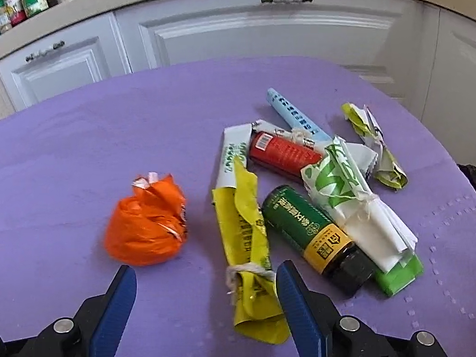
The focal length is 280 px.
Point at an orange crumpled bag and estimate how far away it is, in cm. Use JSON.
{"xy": [146, 225], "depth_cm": 13.2}
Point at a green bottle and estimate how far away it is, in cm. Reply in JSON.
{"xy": [314, 235], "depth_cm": 12.7}
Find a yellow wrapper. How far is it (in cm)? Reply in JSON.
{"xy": [247, 253], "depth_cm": 13.0}
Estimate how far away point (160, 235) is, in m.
0.136
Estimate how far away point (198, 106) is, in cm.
28.3
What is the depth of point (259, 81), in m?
0.306
